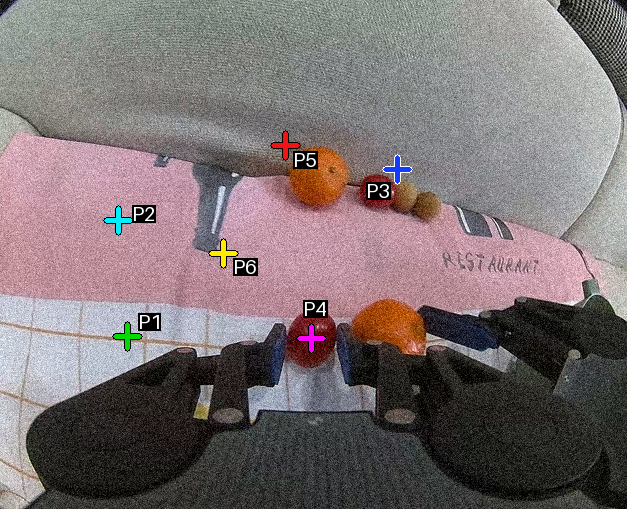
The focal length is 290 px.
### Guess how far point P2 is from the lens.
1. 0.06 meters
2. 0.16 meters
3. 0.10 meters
2

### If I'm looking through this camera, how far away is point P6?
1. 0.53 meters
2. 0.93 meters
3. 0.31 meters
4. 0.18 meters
4

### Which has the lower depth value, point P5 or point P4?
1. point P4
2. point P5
1

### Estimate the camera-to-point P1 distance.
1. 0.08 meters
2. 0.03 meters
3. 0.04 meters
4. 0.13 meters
4

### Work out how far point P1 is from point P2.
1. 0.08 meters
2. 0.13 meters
1

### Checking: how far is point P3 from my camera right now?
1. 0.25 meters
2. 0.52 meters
1

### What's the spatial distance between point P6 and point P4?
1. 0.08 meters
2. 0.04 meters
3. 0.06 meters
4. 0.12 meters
1

